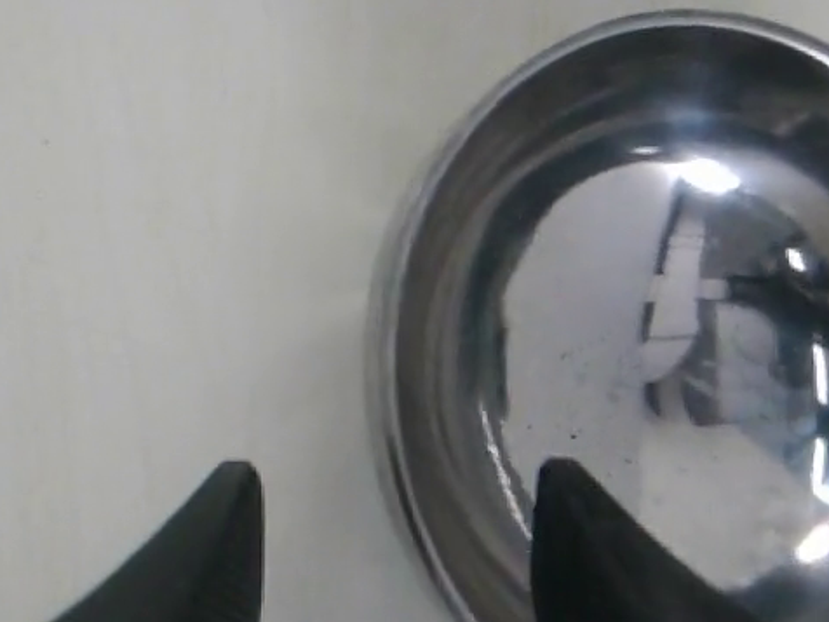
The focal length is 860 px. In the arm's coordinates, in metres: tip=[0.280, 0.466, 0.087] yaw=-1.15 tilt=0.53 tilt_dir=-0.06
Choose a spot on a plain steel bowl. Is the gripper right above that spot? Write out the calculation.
Plain steel bowl: pixel (599, 328)
Spot straight below the gripper: (309, 466)
Error right in the picture: about 0.072 m
Error up in the picture: about 0.034 m
Picture right, in the arm's axes = (cos(yaw), sin(yaw)) = (cos(-1.15), sin(-1.15)) = (0.408, -0.913)
Picture up, in the arm's axes = (-sin(yaw), cos(yaw)) = (0.913, 0.408)
Move = error right * picture right + error up * picture up = 0.072 * (0.408, -0.913) + 0.034 * (0.913, 0.408) = (0.060, -0.052) m
Target = tip + move = (0.280, 0.466) + (0.060, -0.052) = (0.340, 0.414) m
Distance to move = sqrt(0.060^2 + (-0.052)^2) = 0.079 m
Lined up (within 0.02 m)? 0.079 >= 0.02, so no
